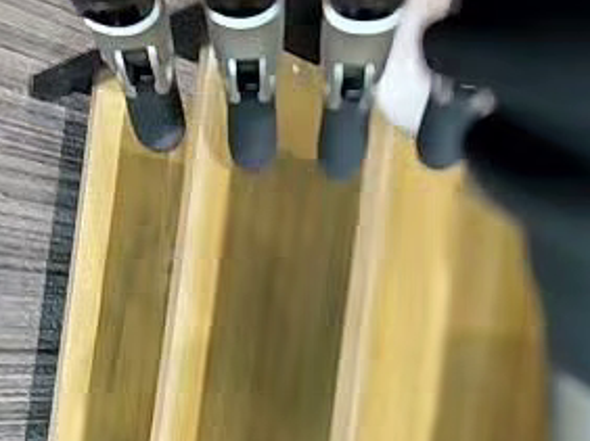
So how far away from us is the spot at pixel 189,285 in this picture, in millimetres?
about 463 millimetres
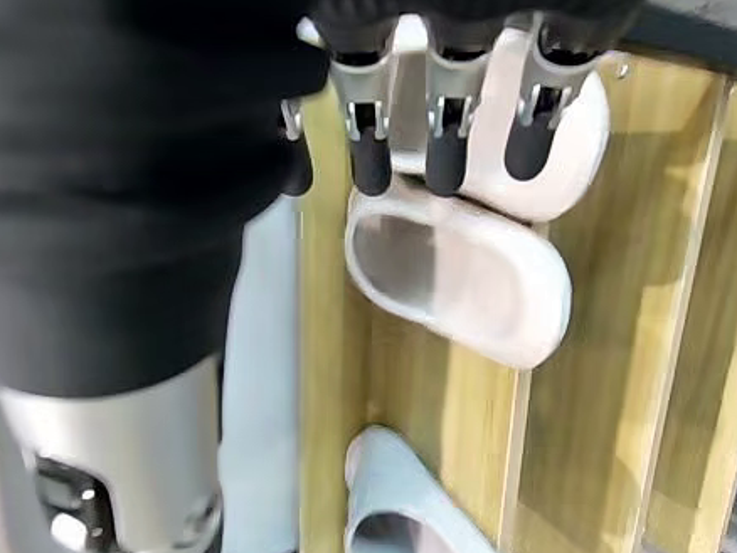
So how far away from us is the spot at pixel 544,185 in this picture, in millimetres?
about 270 millimetres
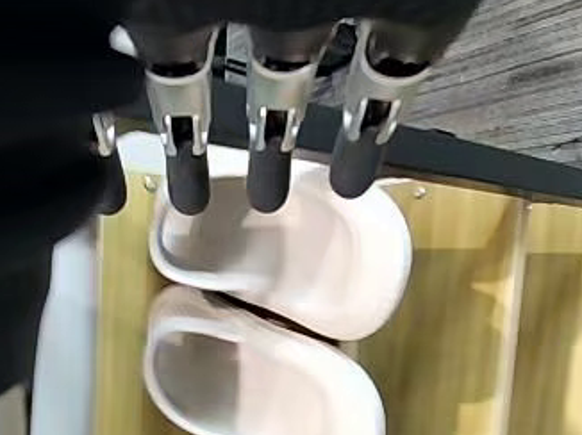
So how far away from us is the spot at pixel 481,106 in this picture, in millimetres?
about 760 millimetres
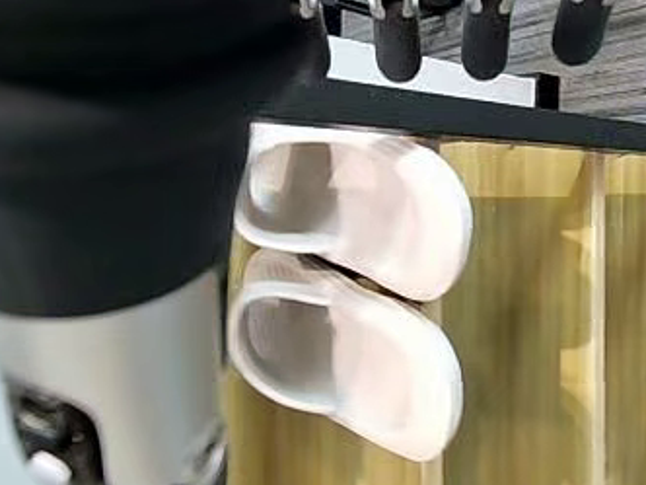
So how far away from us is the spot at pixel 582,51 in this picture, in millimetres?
about 169 millimetres
